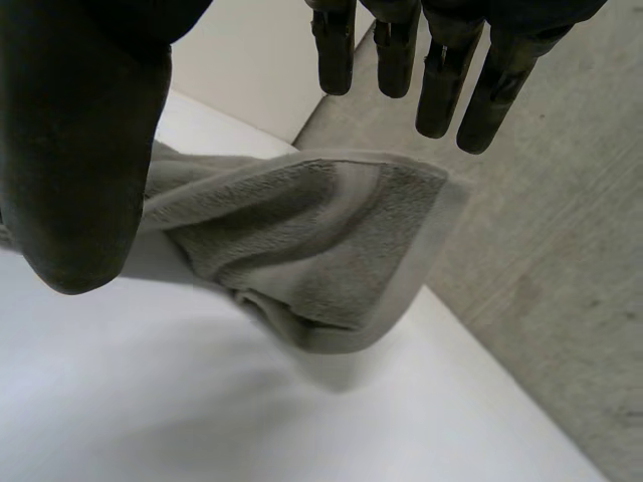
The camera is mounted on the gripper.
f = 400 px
Does the spot at pixel (181, 87) or the spot at pixel (622, 117) sit farther from the camera?
(1) the spot at pixel (622, 117)
(2) the spot at pixel (181, 87)
Answer: 2
So how much further back is the spot at pixel (245, 311) than the spot at pixel (139, 445), then?
(1) 23 centimeters
(2) 12 centimeters
Answer: 2
How far is the spot at pixel (531, 87) located from the spot at pixel (245, 311)?
(1) 82 centimeters
(2) 59 centimeters
Answer: 2
Next: the spot at pixel (499, 391) or the spot at pixel (531, 87), which is closer to the camera?
(1) the spot at pixel (531, 87)
(2) the spot at pixel (499, 391)
Answer: 2
Would you say the spot at pixel (114, 291) sits under 10 centimeters away from the camera?
(1) No
(2) Yes
Answer: 1
For the log: distance between the spot at pixel (622, 117) and the spot at pixel (499, 391)?
(1) 19 centimeters
(2) 9 centimeters
(3) 4 centimeters
(4) 40 centimeters
Answer: 4
How far apart are the spot at pixel (114, 291) and the spot at pixel (181, 87) in real space, point to point?
(1) 33 centimeters
(2) 59 centimeters
Answer: 2
